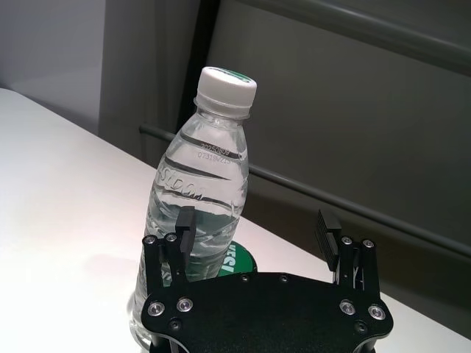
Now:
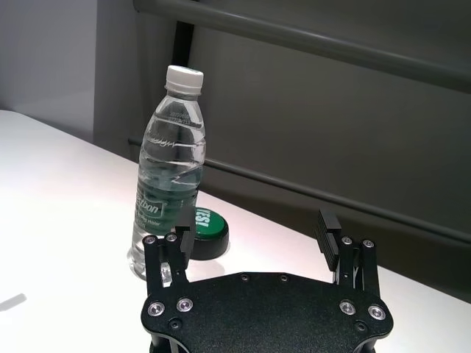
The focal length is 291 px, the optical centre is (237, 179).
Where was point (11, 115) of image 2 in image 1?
[9, 94]
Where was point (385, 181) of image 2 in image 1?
[425, 191]
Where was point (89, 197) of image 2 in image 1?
[87, 210]
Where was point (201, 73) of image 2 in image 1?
[253, 83]
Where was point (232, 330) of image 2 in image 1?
on the gripper
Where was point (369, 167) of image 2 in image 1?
[409, 174]
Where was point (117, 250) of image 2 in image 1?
[115, 294]
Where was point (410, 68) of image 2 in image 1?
out of view
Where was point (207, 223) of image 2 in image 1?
[233, 266]
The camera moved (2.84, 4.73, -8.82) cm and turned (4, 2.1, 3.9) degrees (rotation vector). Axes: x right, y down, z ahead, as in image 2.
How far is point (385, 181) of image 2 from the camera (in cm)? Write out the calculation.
In image 1: (425, 191)
Lens distortion: small
Corrected for the turn = (425, 191) rotated by (-4, -2.1, -3.9) degrees = (412, 199)
Disparity in x = 412 − 385 = 27 px
Pixels from centre = 412 − 237 = 175 px
Depth = (focal length × move right − pixels from centre × move ahead) ÷ disparity = (291 × 2.84 − 175 × (-8.82)) ÷ 27 = (826.44 − (-1543.5)) ÷ 27 = 2369.94 ÷ 27 = 87.8 cm
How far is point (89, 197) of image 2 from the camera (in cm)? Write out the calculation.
In image 1: (87, 210)
Lens distortion: small
Corrected for the turn = (87, 210) rotated by (-4, -2.1, -3.9) degrees = (75, 242)
Disparity in y = 242 − 197 = 45 px
Pixels from centre = 242 − 179 = 63 px
Depth = (focal length × move down − pixels from centre × move ahead) ÷ disparity = (291 × 4.73 − 63 × (-8.82)) ÷ 45 = (1376.43 − (-555.66)) ÷ 45 = 1932.09 ÷ 45 = 42.9 cm
